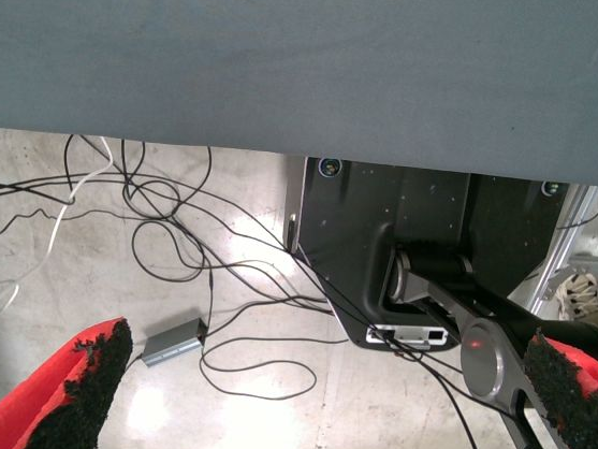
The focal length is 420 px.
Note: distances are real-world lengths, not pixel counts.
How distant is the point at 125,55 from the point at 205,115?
5.4 centimetres

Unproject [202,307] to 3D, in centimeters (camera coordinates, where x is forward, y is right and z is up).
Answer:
(144.5, -33.7, -29.0)

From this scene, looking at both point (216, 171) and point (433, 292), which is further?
point (216, 171)

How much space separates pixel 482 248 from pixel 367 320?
0.335m

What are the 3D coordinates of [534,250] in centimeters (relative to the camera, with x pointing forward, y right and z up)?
(106.3, 59.4, -6.7)

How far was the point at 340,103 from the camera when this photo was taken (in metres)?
0.260

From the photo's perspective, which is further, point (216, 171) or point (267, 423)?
point (267, 423)

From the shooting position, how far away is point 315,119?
26.3cm

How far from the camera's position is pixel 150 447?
1750 mm

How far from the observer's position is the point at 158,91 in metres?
0.248

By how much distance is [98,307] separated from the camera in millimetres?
1416

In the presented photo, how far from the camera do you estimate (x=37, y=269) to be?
50.81 inches

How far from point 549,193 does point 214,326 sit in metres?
1.108

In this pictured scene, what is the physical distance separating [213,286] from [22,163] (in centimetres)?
67.3

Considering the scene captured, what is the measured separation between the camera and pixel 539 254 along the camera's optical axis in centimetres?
106.8

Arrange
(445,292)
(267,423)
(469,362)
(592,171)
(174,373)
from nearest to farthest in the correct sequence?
1. (592,171)
2. (469,362)
3. (445,292)
4. (174,373)
5. (267,423)

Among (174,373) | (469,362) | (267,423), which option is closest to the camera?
(469,362)

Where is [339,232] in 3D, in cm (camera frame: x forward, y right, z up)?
(99.5, 9.6, -2.0)

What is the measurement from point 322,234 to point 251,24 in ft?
2.527

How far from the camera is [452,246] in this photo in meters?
1.046

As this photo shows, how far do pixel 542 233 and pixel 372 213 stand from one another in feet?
1.442

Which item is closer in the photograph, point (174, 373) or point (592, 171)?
point (592, 171)

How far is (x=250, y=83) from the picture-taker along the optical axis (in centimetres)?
25.0
